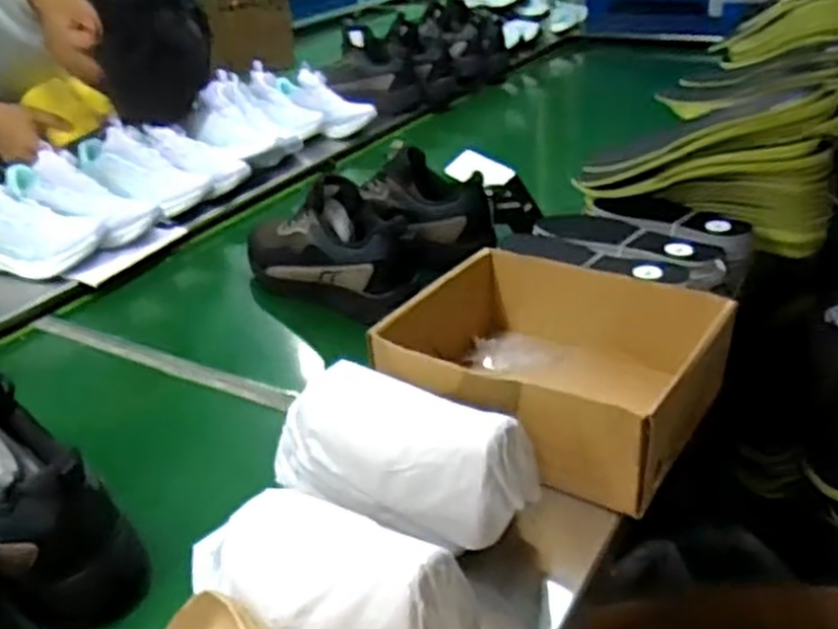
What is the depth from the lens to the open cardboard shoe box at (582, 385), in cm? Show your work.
Edges: (370, 327), (693, 434)
Actual size across the view ~ 32.1 cm
Apparent size = sqrt((693 - 370)**2 + (434 - 327)**2) = 340 px
Focal length ~ 800 px
Depth = focal length * actual size / apparent size = 800 * 32.1 / 340 = 75.5 cm
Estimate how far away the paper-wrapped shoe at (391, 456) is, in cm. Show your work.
Edges: (286, 413), (538, 499)
Actual size across the view ~ 20.7 cm
Apparent size = sqrt((538 - 286)**2 + (499 - 413)**2) = 266 px
Depth = focal length * actual size / apparent size = 800 * 20.7 / 266 = 62.3 cm
